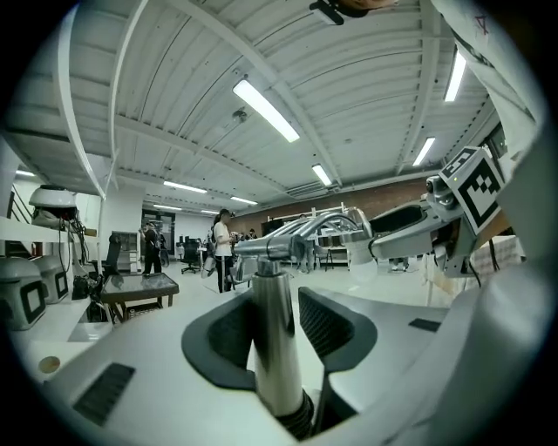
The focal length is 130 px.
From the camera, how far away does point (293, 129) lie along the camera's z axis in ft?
5.373

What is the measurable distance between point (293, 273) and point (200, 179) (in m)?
3.821

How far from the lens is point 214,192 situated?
439.2 centimetres

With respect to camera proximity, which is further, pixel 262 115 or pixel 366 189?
pixel 366 189

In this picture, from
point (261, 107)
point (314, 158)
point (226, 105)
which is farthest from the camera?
point (314, 158)

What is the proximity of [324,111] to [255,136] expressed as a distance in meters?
1.259

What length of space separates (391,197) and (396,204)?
27.2 centimetres

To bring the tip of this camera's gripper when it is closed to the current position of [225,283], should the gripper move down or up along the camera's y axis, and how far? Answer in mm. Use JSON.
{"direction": "down", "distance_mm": 900}

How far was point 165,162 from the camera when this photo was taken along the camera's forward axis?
2.379 metres

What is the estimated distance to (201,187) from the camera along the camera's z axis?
13.281 ft

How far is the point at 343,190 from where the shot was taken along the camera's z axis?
13.856 ft

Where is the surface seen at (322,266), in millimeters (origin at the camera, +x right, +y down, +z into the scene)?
(1387, 1435, 3853)

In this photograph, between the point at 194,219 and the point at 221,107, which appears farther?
the point at 194,219

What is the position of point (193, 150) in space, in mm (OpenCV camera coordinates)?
(-1575, -1340, 2060)

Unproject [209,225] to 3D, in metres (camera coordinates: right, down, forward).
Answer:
(-2.672, 0.163, 4.843)

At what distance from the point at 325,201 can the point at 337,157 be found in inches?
76.13

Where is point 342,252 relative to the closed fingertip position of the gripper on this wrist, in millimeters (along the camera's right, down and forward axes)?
(2027, 931, 3731)

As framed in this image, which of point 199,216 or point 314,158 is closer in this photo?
point 314,158

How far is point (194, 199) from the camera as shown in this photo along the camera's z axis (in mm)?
4354

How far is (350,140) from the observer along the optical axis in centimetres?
227.8

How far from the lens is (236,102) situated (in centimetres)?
141.3

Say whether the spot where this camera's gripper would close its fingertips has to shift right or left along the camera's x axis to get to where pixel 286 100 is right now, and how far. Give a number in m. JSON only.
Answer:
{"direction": "right", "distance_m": 0.101}

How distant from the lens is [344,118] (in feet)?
5.708

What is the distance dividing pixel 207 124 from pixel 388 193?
520.2 cm

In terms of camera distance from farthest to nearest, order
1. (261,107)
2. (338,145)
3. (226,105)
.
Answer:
(338,145), (226,105), (261,107)

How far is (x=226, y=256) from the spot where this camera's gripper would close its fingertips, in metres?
2.010

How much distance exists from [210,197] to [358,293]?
197.61 inches
